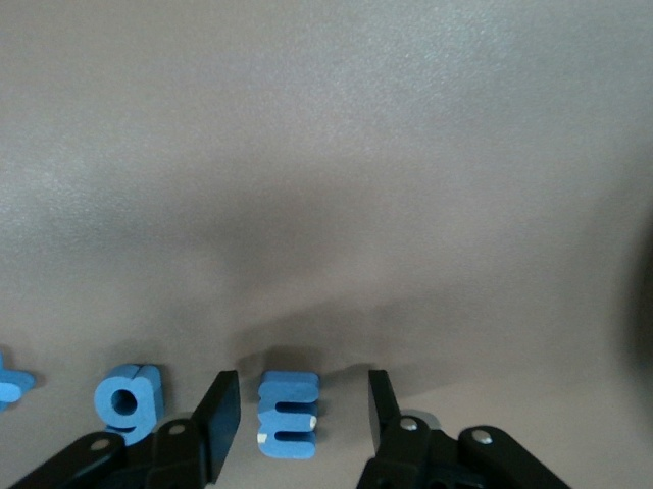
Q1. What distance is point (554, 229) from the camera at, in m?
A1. 0.149

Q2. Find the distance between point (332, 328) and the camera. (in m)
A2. 0.156

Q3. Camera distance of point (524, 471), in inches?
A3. 3.6

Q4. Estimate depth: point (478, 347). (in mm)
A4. 161

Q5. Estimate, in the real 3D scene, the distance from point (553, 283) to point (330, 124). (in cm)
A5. 10.6

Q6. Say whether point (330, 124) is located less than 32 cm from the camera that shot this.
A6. Yes

